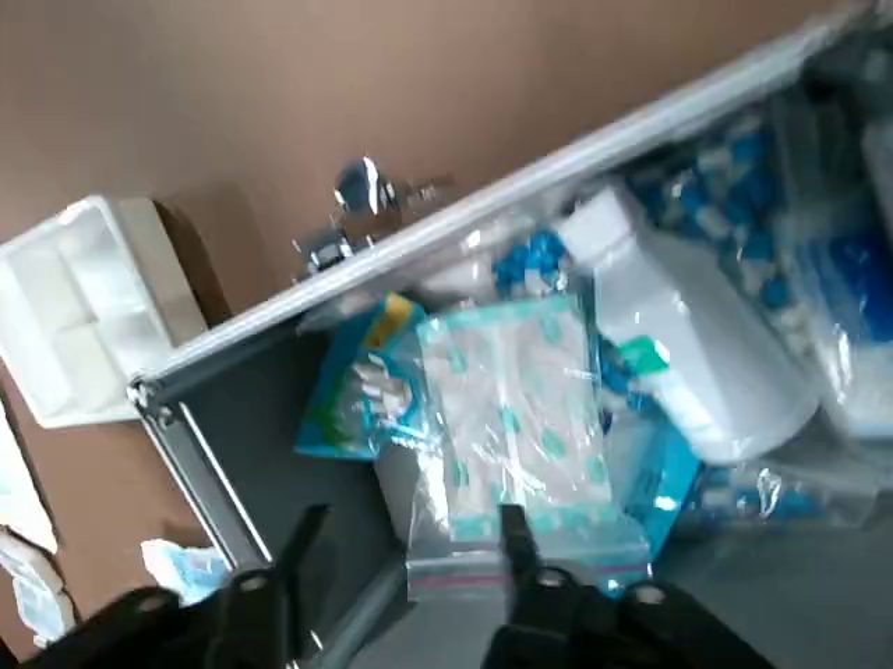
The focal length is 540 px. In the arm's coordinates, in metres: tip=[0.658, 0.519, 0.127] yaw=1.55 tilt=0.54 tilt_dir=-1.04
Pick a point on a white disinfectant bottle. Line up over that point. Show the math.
White disinfectant bottle: pixel (699, 347)
Spot straight below the gripper: (508, 413)
Error right in the picture ≈ 0.064 m
Error up in the picture ≈ 0.039 m
Picture right, in the arm's axes = (cos(yaw), sin(yaw)) = (cos(1.55), sin(1.55)) = (0.021, 1.000)
Picture up, in the arm's axes = (-sin(yaw), cos(yaw)) = (-1.000, 0.021)
Move = error right * picture right + error up * picture up = 0.064 * (0.021, 1.000) + 0.039 * (-1.000, 0.021) = (-0.038, 0.065) m
Target = tip + move = (0.658, 0.519) + (-0.038, 0.065) = (0.620, 0.584) m
Distance to move = sqrt((-0.038)^2 + 0.065^2) = 0.075 m
Lined up before the move (within 0.02 m)? 0.075 >= 0.02, so no
